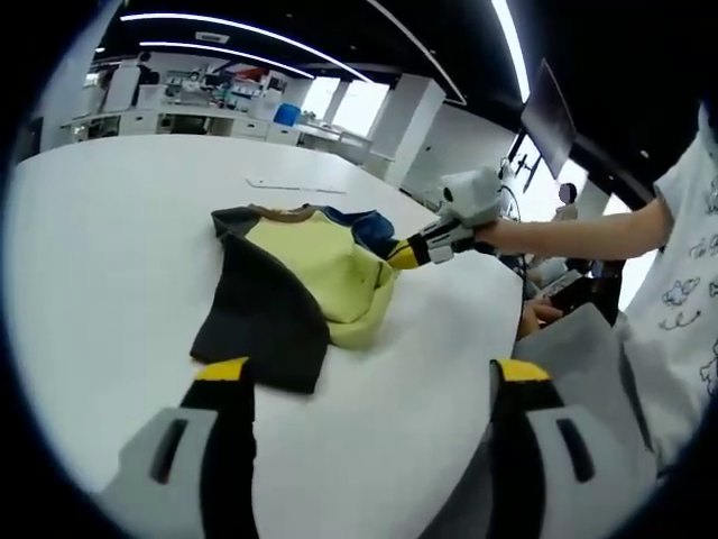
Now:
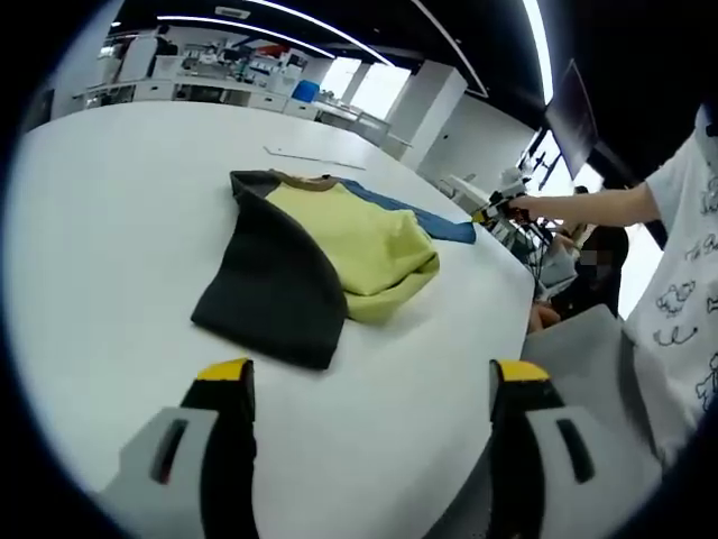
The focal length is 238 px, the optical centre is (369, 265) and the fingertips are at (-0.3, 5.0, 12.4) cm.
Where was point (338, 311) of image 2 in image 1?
[321, 339]
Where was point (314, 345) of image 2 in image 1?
[301, 371]
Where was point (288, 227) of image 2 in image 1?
[269, 264]
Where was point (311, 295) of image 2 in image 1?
[295, 326]
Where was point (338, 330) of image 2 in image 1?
[322, 356]
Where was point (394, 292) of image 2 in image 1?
[369, 316]
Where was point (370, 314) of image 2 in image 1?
[351, 340]
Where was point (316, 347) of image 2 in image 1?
[303, 373]
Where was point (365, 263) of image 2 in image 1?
[342, 290]
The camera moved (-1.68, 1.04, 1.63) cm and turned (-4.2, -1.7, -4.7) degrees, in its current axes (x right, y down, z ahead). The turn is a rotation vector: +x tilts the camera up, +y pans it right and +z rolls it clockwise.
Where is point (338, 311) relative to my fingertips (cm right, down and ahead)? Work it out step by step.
In image 1: (321, 339)
Lens distortion: too large to triangulate
Depth ≈ 19.5 cm
Right of the camera = (x - centre x) * depth / focal length = (338 - 369) * 19.5 / 238 = -2.5 cm
Down from the camera = (y - centre y) * depth / focal length = (311 - 265) * 19.5 / 238 = 3.8 cm
From the fingertips = (right, down, depth) - fingertips = (-2.5, 3.8, 19.5) - (-0.3, 5.0, 12.4) = (-2.2, -1.2, 7.1) cm
Between the fingers? no
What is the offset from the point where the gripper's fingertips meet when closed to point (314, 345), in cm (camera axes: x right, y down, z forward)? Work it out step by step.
In image 1: (301, 371)
Lens distortion: too large to triangulate
Depth ≈ 16.0 cm
Right of the camera ≈ -3.9 cm
Down from the camera ≈ 5.7 cm
From the fingertips = (right, down, depth) - fingertips = (-3.9, 5.7, 16.0) - (-0.3, 5.0, 12.4) = (-3.6, 0.7, 3.6) cm
Between the fingers? no
